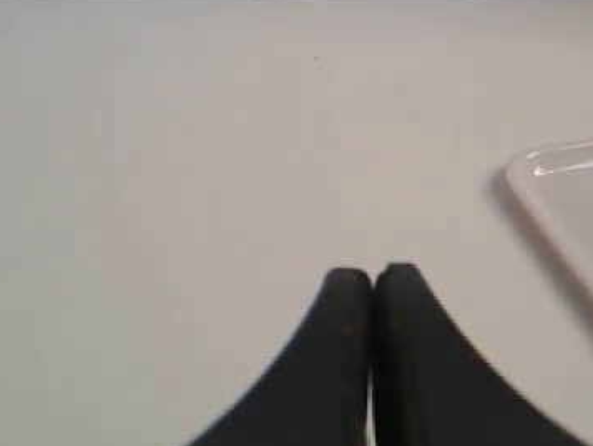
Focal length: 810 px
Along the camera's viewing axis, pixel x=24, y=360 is 14 in out.
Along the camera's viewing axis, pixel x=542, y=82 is 21 in out.
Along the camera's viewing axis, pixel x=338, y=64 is 22 in out.
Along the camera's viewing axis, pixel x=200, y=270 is 16 in out.
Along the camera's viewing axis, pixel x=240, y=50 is 23 in out.
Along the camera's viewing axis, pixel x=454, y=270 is 15 in out.
